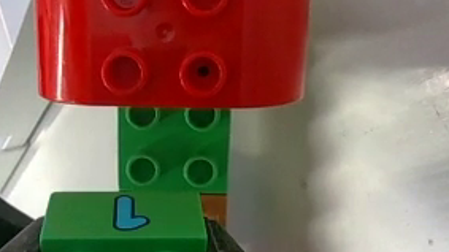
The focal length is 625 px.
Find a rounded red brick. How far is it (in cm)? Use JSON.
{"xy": [170, 29], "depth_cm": 13.1}
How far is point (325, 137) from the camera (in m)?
0.18
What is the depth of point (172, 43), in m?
0.13
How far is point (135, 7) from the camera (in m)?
0.13
